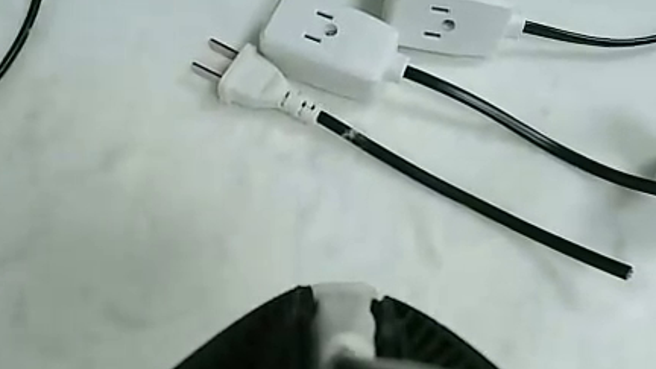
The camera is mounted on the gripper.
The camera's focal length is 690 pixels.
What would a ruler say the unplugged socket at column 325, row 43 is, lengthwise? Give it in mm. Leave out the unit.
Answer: 54
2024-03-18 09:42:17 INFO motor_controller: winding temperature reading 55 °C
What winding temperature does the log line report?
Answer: 55 °C
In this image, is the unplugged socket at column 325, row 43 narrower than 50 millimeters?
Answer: Yes
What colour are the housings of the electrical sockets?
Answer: The housings of the sockets are white.
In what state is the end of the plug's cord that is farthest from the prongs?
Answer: That end of the cord is cut off, with no connector attached.
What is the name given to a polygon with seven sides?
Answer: A heptagon
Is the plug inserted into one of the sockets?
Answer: No, the plug is not inserted into either socket.
